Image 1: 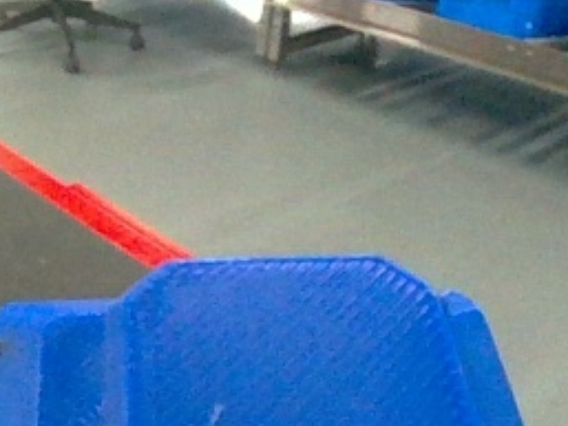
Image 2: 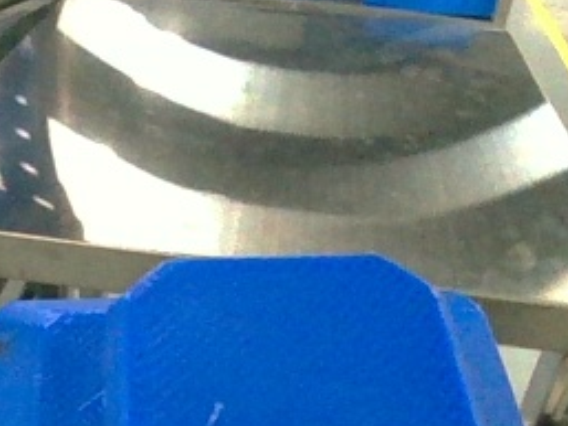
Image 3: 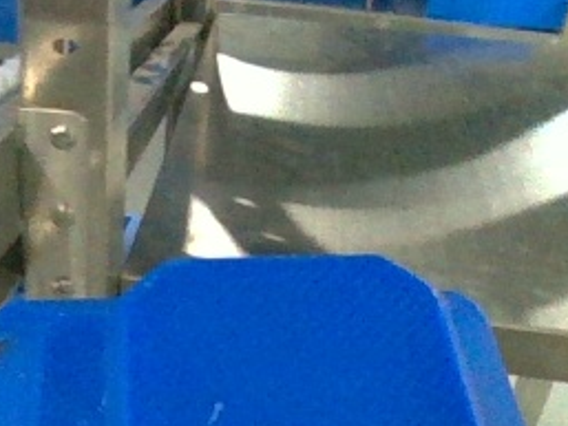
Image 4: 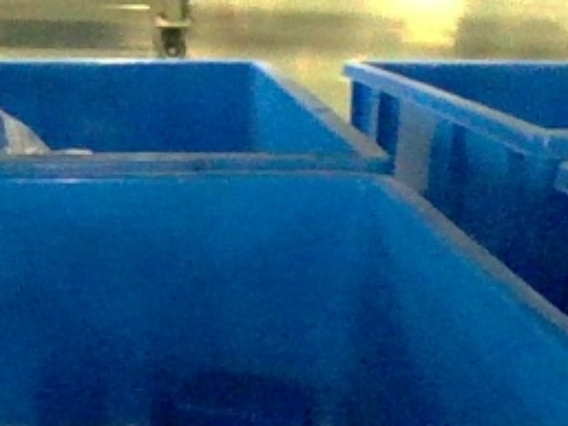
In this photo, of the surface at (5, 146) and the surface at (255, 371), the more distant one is the surface at (5, 146).
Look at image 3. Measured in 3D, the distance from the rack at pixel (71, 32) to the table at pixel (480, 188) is 41 centimeters.
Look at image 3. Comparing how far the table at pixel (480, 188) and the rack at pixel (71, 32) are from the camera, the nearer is the rack.
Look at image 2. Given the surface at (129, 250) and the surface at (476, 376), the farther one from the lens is the surface at (129, 250).
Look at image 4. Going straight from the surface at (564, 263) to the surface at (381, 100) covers 36 centimeters.
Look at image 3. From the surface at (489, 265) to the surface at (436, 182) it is 14 centimeters.
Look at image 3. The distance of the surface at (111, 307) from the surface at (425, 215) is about 64 centimeters.
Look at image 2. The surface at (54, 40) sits 96 centimeters from the camera.
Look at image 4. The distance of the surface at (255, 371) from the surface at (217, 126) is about 47 centimeters.
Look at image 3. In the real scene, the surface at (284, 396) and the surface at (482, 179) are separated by 73 centimeters, point to point.
